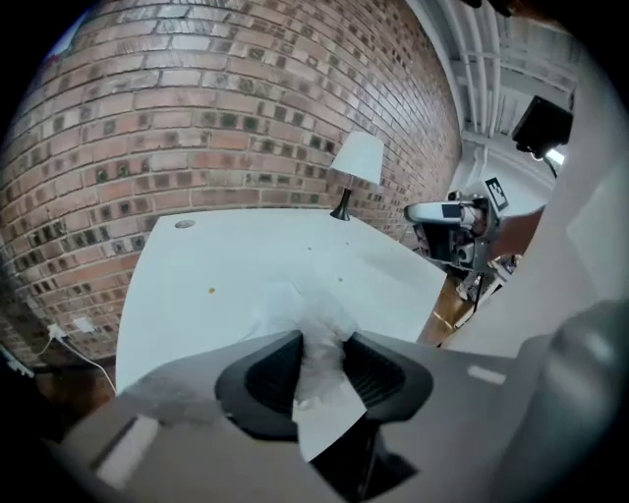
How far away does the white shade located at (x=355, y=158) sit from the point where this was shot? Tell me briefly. Estimated at 478mm.
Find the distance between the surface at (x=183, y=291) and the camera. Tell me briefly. Its depth is about 177mm.
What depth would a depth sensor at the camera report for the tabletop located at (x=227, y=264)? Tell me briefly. Maybe 250mm.
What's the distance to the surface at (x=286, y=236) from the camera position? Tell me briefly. 393mm, roughly.
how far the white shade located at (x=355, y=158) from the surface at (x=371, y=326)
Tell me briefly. Best guess: 541mm.
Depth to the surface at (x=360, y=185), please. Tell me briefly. That's 798mm.
